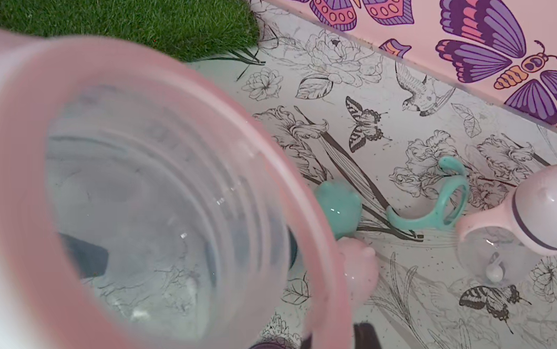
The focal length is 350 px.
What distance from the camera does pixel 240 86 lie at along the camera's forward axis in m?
0.542

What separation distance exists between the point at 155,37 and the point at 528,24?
55.0cm

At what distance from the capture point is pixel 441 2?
511 mm

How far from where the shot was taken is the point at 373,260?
0.371 metres

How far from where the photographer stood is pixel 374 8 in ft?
1.891

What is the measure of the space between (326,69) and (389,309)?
1.149 ft

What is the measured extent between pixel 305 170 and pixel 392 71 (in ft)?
0.794

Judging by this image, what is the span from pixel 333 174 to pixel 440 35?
0.994ft

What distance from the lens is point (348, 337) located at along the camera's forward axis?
0.284ft

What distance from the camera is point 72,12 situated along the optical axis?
1.778 feet

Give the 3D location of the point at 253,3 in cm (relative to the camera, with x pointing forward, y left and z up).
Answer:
(63.3, 4.2, 28.8)

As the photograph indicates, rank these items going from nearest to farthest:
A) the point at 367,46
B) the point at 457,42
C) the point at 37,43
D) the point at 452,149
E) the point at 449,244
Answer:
the point at 37,43
the point at 449,244
the point at 452,149
the point at 457,42
the point at 367,46

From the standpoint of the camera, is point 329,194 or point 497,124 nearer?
point 329,194

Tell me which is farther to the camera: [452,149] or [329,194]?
[452,149]

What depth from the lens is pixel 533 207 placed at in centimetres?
29.1

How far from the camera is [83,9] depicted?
0.547 m

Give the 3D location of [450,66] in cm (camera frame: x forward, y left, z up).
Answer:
(57.9, -30.8, 18.0)

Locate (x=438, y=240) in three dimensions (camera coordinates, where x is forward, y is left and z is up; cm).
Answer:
(43.6, -20.8, -7.9)

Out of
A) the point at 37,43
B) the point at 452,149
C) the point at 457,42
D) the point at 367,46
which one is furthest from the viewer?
the point at 367,46

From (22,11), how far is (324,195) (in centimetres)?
48.4

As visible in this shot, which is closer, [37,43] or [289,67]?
[37,43]

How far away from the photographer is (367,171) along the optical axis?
0.481 m

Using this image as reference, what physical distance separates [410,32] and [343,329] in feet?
1.949
